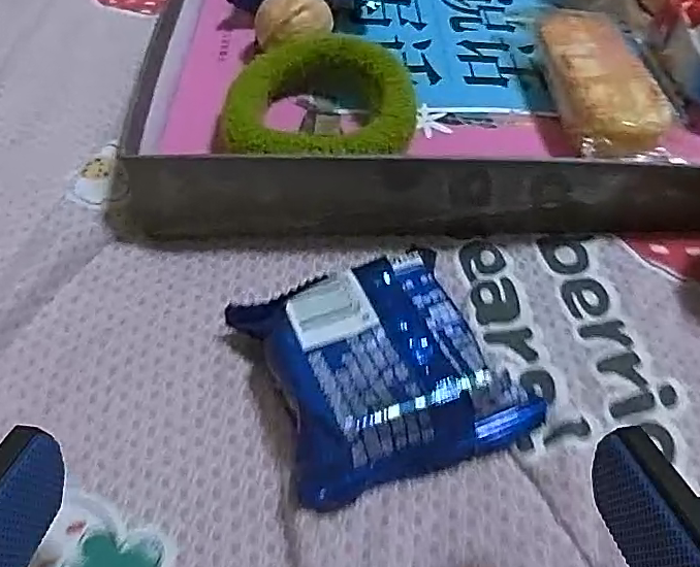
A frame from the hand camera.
Estimate the distance between the camera and the surface at [229, 178].
19.6 centimetres
Estimate the distance between the camera and the surface at [564, 204].
20.9 centimetres
Estimate the distance between the camera and the surface at [255, 232].
21.2 centimetres
Estimate the distance between the camera and the surface at [9, 518].
8.9 centimetres
Estimate the distance between the camera and the surface at [1, 237].
19.9 centimetres
